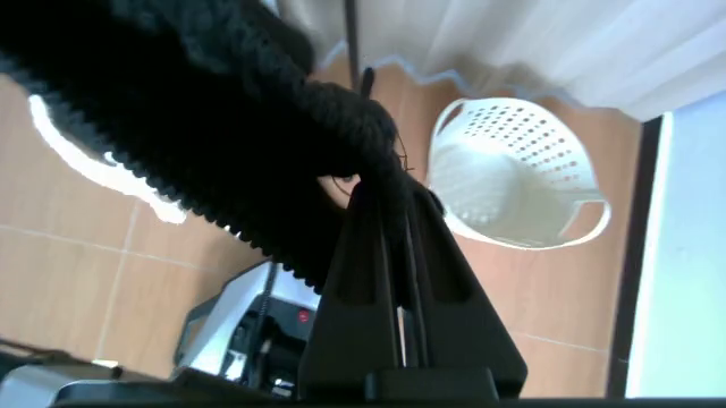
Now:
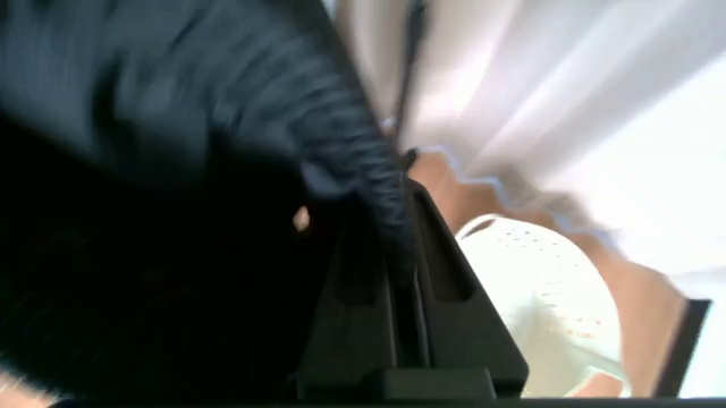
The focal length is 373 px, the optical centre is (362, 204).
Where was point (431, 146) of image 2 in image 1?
[384, 59]
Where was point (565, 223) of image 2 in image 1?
[524, 91]
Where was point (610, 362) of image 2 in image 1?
[591, 191]
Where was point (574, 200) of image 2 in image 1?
[526, 67]
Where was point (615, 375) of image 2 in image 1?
[597, 200]
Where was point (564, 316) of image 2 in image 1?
[544, 171]
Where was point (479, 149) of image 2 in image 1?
[428, 46]
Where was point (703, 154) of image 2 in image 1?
out of view
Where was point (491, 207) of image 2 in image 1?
[455, 99]
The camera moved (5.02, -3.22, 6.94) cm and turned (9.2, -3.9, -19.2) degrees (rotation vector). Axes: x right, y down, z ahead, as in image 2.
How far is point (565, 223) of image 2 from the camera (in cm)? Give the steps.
Match in image 1: (524, 91)
Lens distortion: small
Corrected for the turn = (524, 91) rotated by (-9.2, 3.9, 19.2) degrees = (569, 214)
Parallax in y = 214 - 223 = -9 px, too small to triangulate
Depth: about 117.4 cm
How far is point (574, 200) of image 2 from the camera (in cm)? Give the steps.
Match in image 1: (526, 67)
Lens distortion: small
Corrected for the turn = (526, 67) rotated by (-9.2, 3.9, 19.2) degrees = (578, 192)
Parallax in y = 192 - 200 = -8 px, too small to triangulate
Depth: about 103.1 cm
